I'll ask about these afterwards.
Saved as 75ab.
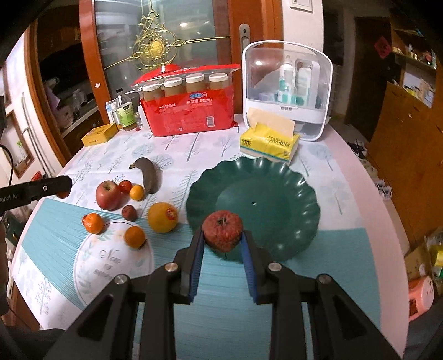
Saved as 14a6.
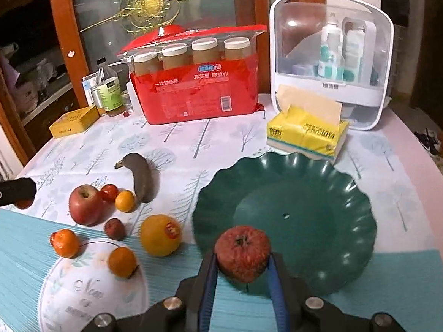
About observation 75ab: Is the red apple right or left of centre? left
